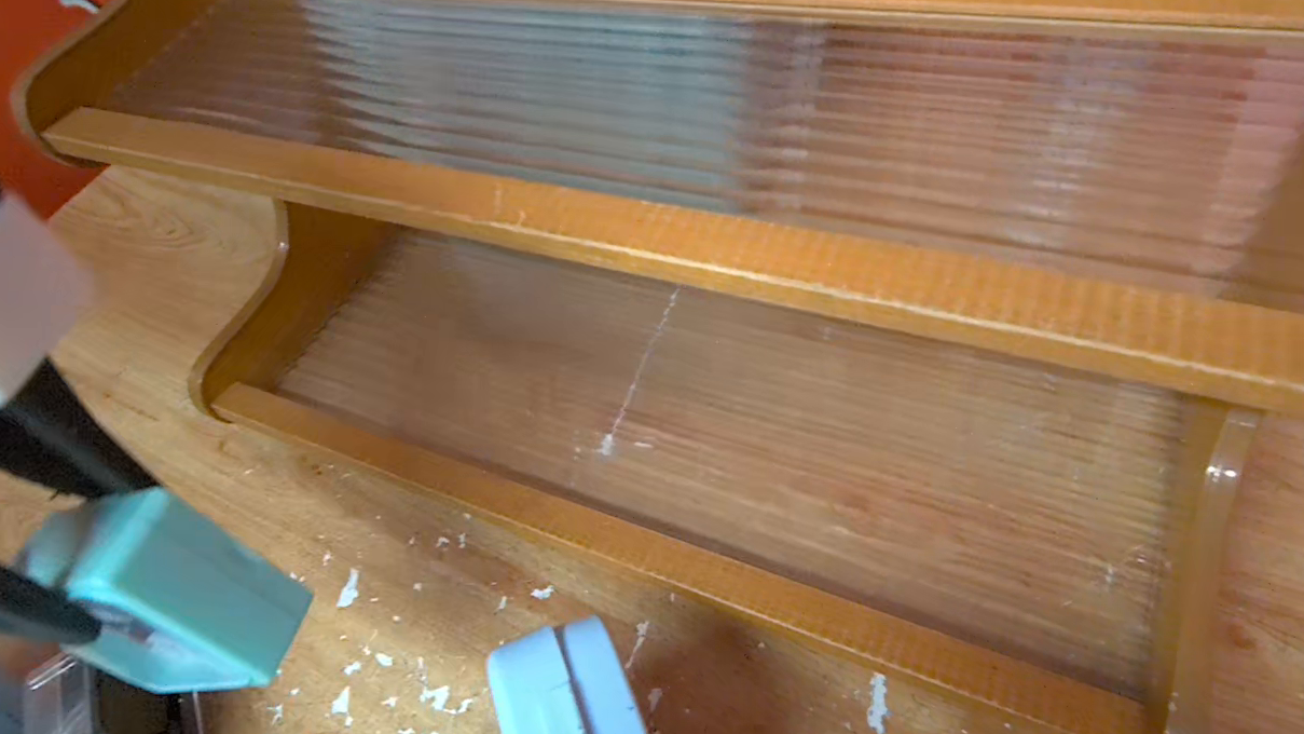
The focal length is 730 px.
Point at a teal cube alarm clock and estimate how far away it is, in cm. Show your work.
Pixel: (196, 611)
Opposite edges: (108, 671), (212, 522)
Span in pixels = sqrt((212 - 108)^2 + (671 - 522)^2) = 182 px
Actual span: about 5.4 cm
Depth = focal length * actual span / span in pixels = 730 * 5.4 / 182 = 21.7 cm
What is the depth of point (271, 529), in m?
0.39
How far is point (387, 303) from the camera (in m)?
0.46
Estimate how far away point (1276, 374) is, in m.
0.15
